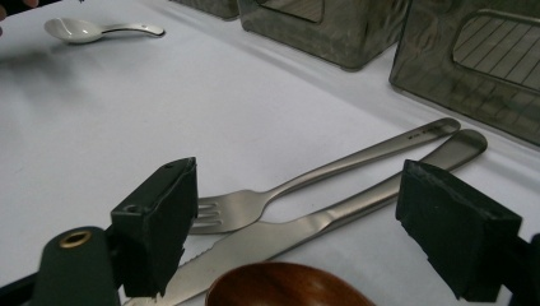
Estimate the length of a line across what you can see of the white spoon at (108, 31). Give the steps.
True size: about 13.5 cm
Endpoints: (46, 31), (163, 31)
Apparent size = 163 - 46 = 117 px
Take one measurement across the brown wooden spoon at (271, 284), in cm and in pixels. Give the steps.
True size: about 5.4 cm
Endpoints: (213, 284), (348, 284)
Apparent size = 348 - 213 = 135 px
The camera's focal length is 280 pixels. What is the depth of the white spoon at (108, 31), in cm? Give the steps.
Depth = focal length * true size / apparent size = 280 * 13.5 / 117 = 32.3 cm
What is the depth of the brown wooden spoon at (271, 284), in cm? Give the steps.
Depth = focal length * true size / apparent size = 280 * 5.4 / 135 = 11.2 cm
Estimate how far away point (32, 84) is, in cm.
27.6
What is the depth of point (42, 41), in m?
0.347
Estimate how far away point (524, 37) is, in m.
0.226
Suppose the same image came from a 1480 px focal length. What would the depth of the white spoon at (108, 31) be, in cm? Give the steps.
Depth = focal length * true size / apparent size = 1480 * 13.5 / 117 = 170.8 cm
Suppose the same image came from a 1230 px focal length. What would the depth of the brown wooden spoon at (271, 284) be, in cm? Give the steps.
Depth = focal length * true size / apparent size = 1230 * 5.4 / 135 = 49.2 cm
